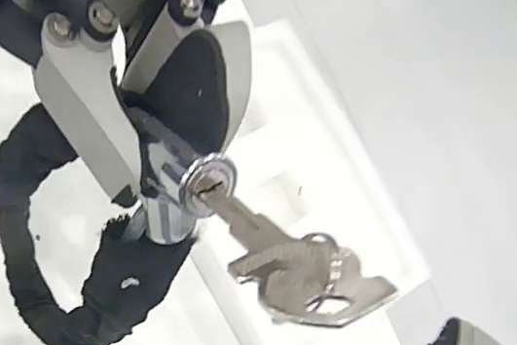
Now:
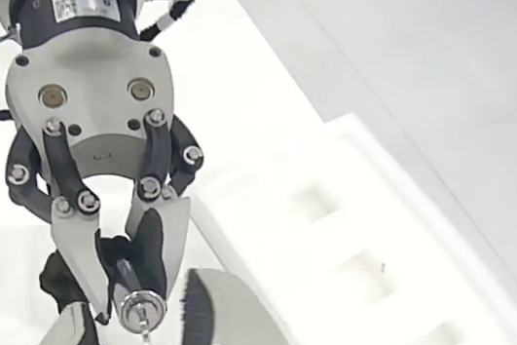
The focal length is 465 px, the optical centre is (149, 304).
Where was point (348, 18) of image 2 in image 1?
out of view
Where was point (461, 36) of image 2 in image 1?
out of view
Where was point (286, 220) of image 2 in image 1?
hidden
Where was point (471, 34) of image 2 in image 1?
out of view
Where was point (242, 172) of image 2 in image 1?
hidden
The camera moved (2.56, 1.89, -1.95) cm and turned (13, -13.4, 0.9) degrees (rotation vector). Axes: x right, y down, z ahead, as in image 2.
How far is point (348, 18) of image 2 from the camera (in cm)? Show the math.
Same point in image 1: out of view, so can't triangulate
Estimated depth: about 146.8 cm
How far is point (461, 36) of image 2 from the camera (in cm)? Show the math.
Same point in image 1: out of view, so can't triangulate
Estimated depth: about 143.8 cm
